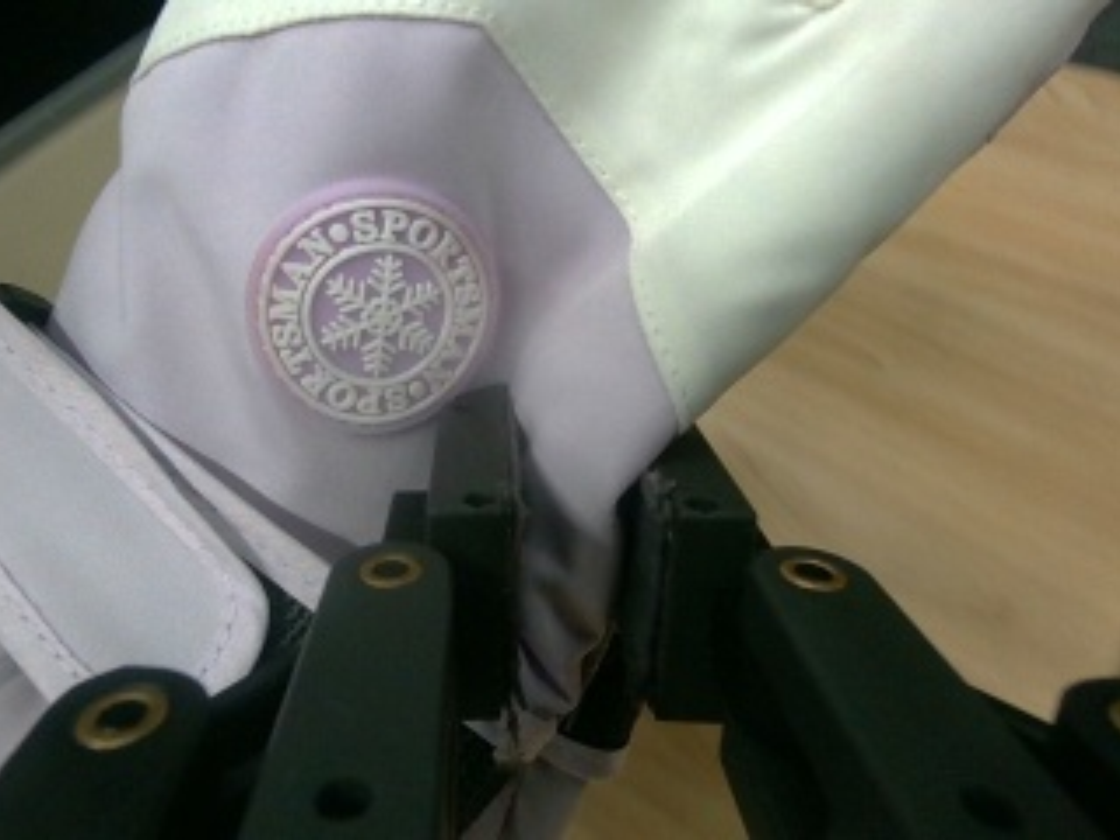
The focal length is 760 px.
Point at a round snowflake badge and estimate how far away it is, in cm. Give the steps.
Pixel: (372, 285)
Edge pixels: (316, 210), (435, 409)
Size in pixels = √((435 − 316)² + (409 − 210)²) = 232 px
True size ≈ 2.6 cm
Depth = focal length × true size / size in pixels = 760 × 2.6 / 232 = 8.5 cm
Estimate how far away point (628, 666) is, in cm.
8.9
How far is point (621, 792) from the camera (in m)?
0.215
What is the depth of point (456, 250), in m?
0.086
